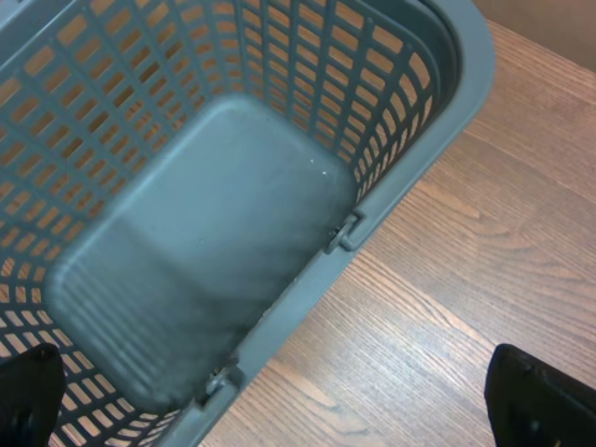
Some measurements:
* **the point at (436,113) depth value (centimetres):** 23.6
* **range the point at (268,80) to the point at (301,36) (centimetres):** 10.5
* **farther from viewpoint the point at (263,123) vs the point at (301,36):** point at (263,123)
* **camera depth of the point at (18,148) (centimetres):** 32.0
